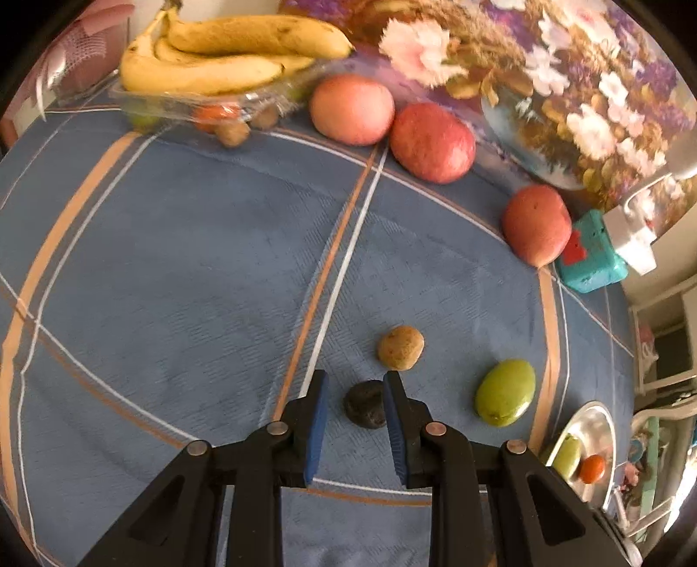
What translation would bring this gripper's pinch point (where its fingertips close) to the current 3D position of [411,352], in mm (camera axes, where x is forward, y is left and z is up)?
(8, -31, 11)

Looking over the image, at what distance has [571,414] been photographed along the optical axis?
184 millimetres

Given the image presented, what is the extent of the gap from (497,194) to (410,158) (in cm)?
12.8

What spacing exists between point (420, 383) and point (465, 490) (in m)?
0.105

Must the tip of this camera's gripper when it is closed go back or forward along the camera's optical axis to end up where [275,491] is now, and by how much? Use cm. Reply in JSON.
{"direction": "back", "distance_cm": 7.8}

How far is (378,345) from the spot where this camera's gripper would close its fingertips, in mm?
29

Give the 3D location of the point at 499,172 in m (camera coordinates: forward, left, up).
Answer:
(0.238, -0.164, 0.148)

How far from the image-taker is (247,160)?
0.163 meters

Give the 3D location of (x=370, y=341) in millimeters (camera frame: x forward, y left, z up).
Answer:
(152, -11, -20)

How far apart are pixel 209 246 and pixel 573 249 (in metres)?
0.356

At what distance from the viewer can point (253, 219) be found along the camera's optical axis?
151 mm

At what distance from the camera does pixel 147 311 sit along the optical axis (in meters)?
0.117

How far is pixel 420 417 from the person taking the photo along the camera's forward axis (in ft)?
0.279

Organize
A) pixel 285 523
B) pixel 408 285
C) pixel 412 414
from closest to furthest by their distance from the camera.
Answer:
pixel 412 414 < pixel 285 523 < pixel 408 285

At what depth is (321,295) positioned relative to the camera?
150 millimetres

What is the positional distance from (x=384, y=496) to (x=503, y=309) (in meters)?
0.161

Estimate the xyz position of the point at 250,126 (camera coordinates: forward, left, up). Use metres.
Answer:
(0.165, 0.080, 0.141)

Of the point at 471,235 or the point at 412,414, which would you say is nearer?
the point at 412,414

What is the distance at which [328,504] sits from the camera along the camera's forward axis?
0.383ft

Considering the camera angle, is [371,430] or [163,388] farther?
[371,430]

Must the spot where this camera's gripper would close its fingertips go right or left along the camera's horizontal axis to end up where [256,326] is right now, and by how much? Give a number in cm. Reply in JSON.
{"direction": "left", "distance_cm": 5.0}

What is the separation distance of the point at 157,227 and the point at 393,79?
0.237 m

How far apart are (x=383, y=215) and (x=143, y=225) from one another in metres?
0.164

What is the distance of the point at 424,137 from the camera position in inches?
6.81

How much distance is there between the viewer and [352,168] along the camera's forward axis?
0.186m

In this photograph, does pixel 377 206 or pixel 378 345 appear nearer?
pixel 378 345

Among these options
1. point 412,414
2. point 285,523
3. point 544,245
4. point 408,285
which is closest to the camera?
point 412,414
